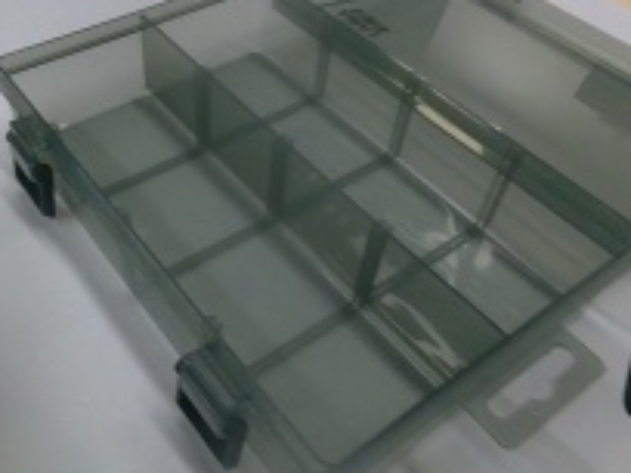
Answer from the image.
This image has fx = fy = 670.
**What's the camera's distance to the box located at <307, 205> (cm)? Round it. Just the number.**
23

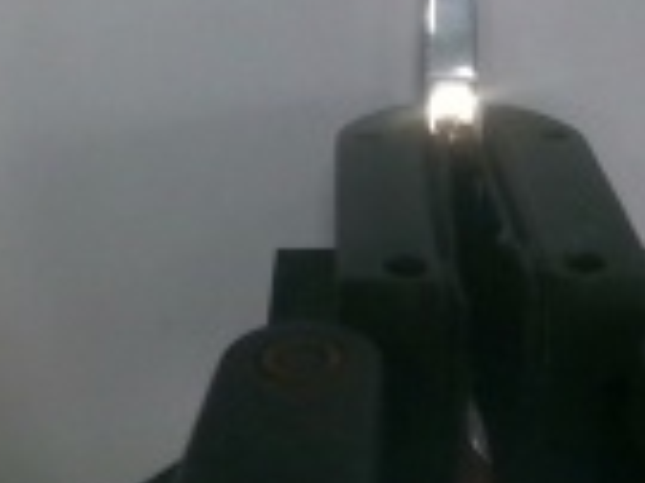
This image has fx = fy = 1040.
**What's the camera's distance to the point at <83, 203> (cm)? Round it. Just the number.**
12

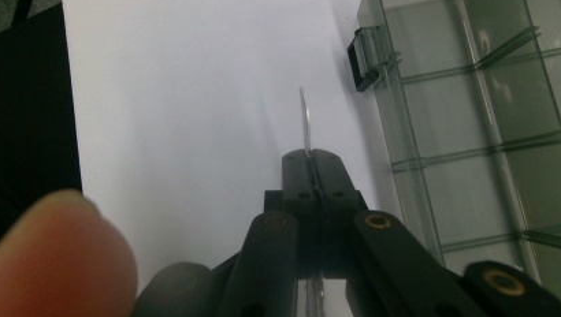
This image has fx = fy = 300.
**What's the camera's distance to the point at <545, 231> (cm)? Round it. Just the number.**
15

